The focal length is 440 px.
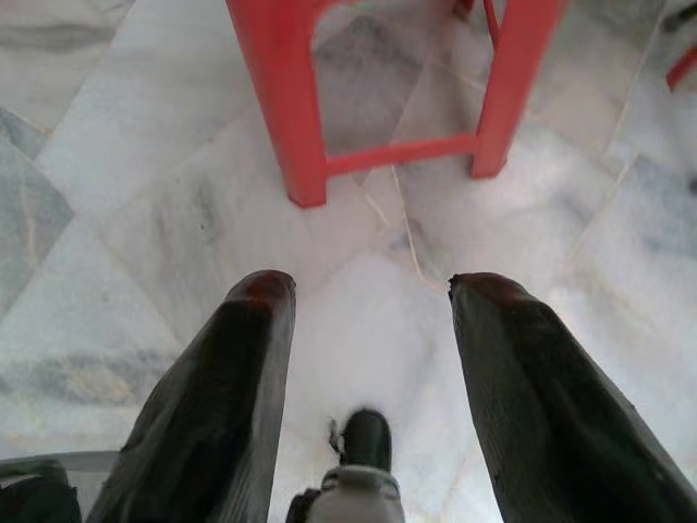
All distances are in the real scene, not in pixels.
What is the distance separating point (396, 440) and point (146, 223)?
0.51m

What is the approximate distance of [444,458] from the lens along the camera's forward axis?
61.2 cm

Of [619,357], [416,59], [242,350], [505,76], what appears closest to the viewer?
[242,350]

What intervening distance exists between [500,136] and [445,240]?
179 millimetres

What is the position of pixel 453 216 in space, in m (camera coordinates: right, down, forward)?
(0.162, -0.062, 0.671)

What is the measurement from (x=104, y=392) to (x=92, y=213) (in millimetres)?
288

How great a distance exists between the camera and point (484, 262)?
0.66 meters

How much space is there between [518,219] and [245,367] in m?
0.66

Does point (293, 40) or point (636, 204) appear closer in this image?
point (293, 40)

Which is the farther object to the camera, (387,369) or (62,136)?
(62,136)

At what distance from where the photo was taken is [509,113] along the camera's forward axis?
0.50 m

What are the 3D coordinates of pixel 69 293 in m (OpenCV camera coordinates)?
(-0.443, 0.058, 0.699)

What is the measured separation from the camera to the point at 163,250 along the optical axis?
0.70 m

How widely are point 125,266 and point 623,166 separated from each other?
2.592 feet

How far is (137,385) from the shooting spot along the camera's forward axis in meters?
0.66

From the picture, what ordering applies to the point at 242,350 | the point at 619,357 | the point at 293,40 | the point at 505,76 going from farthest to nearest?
the point at 619,357 > the point at 505,76 > the point at 293,40 > the point at 242,350

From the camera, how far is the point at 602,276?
64.3 cm

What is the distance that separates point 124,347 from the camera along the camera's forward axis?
67.6 cm

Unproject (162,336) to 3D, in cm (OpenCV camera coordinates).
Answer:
(-28.3, 12.1, 67.4)

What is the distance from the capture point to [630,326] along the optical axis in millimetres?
630

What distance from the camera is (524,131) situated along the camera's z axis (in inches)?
27.00

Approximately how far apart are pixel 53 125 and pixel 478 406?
90.2 centimetres

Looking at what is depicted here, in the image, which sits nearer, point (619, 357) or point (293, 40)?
point (293, 40)
